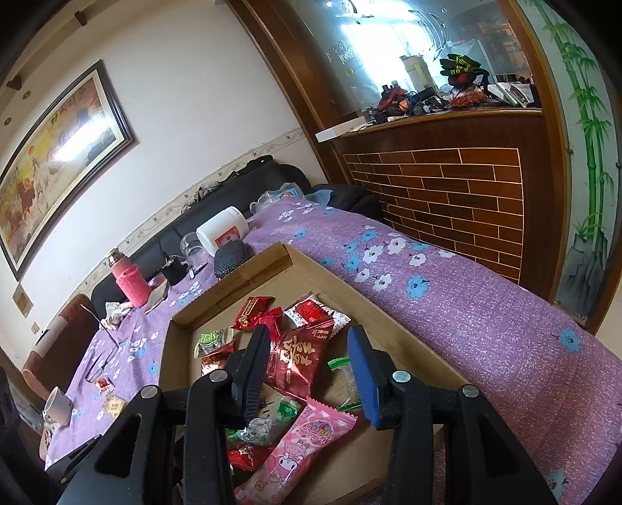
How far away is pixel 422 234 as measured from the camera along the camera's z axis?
97.0 cm

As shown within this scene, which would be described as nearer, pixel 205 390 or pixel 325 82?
pixel 205 390

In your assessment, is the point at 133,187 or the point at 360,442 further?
the point at 133,187

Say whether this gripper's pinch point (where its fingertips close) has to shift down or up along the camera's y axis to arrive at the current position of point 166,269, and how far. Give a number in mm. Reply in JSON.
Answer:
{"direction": "up", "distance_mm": 34}

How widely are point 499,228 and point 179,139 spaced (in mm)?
1921

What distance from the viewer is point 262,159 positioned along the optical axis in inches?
60.92

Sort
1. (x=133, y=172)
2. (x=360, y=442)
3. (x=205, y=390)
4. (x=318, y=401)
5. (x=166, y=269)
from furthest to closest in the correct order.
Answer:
(x=133, y=172) > (x=166, y=269) > (x=318, y=401) > (x=360, y=442) > (x=205, y=390)

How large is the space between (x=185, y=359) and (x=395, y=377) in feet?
0.920

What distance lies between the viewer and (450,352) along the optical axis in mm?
136

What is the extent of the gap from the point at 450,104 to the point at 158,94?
6.123ft

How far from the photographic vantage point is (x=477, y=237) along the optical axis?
692 mm

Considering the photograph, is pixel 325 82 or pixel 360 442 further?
pixel 325 82

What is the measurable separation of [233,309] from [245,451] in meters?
0.220

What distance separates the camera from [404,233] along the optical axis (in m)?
1.100

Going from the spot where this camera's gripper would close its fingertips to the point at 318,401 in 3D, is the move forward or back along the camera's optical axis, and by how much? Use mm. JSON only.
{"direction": "forward", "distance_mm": 26}

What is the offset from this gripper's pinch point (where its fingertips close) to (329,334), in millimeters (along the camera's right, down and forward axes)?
(16, 14, 49)

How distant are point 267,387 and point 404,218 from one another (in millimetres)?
1029

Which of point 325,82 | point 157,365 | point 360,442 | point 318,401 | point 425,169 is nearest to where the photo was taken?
point 360,442

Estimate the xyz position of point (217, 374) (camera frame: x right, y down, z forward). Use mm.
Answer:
(-33, 39, 78)

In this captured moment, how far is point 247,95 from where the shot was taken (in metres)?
1.429

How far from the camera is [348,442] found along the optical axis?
120mm

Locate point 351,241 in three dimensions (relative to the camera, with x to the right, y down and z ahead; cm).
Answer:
(5.7, -3.4, 30.2)

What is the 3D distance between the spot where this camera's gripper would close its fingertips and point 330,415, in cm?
5.8

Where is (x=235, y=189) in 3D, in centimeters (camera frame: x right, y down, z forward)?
(-47.7, -52.4, 147.3)

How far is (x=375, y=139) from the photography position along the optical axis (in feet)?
2.864

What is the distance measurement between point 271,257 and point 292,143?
165.0 centimetres

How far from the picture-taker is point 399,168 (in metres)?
0.852
